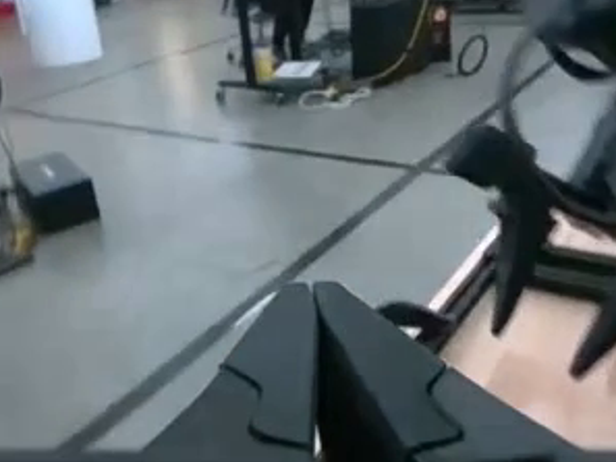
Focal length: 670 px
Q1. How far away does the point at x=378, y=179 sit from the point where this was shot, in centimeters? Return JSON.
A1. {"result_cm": 323}

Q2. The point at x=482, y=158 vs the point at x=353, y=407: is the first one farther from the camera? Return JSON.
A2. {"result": true}

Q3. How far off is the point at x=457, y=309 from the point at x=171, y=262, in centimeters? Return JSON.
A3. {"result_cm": 211}

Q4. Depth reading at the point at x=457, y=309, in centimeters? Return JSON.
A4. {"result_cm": 70}

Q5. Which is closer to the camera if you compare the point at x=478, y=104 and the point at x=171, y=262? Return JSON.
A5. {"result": "point at x=171, y=262"}

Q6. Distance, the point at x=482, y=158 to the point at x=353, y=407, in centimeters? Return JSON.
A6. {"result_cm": 31}

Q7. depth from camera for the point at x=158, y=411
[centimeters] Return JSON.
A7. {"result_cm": 190}

